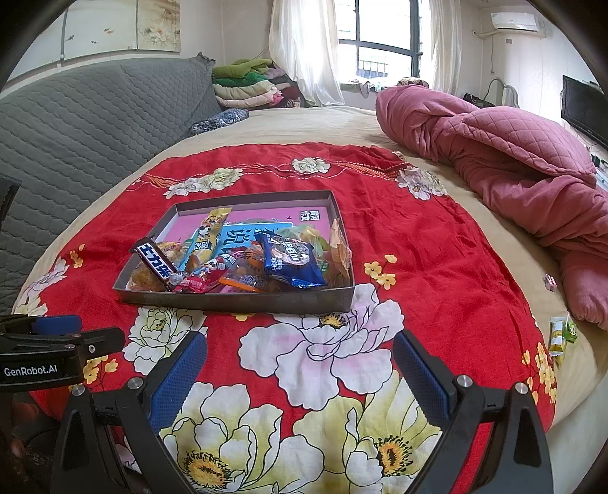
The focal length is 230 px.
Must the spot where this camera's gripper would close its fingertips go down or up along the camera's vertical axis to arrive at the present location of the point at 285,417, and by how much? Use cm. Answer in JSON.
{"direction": "down", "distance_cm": 8.5}

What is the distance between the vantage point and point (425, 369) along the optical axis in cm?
7.6

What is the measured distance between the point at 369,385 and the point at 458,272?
21.5 centimetres

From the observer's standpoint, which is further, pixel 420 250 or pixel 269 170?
pixel 269 170

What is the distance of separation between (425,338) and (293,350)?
13.0 centimetres

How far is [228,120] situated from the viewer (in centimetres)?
116.0

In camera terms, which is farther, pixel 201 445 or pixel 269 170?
pixel 269 170

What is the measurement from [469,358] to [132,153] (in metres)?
1.181

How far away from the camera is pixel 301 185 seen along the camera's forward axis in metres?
0.457

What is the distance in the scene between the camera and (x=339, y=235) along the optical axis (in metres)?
0.258

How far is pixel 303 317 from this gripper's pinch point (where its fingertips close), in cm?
10.9

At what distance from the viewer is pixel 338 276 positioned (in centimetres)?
24.4

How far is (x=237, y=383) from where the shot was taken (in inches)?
7.28

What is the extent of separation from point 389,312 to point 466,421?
0.611 ft

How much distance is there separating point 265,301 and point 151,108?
119.6 centimetres

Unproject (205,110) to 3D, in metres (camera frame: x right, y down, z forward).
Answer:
(-0.678, -1.098, 1.273)

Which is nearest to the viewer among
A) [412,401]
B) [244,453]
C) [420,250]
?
[244,453]

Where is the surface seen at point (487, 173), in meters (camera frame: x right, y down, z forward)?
(0.497, -0.246, 0.438)

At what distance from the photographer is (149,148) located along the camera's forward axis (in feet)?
2.678

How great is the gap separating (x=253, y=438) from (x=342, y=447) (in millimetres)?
69

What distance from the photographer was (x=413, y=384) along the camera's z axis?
0.273 feet

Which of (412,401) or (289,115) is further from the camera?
(289,115)

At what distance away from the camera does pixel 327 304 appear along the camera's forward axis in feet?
0.773

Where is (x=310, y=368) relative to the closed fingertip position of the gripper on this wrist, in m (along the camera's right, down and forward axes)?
(0.007, 0.055, 0.066)

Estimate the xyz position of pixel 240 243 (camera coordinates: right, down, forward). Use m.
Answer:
(-0.088, -0.033, 0.333)

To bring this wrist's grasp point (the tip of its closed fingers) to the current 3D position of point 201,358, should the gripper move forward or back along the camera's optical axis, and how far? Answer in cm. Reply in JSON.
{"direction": "back", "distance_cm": 2.6}

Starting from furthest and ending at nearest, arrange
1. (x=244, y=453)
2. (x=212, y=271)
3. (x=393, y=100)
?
1. (x=393, y=100)
2. (x=212, y=271)
3. (x=244, y=453)
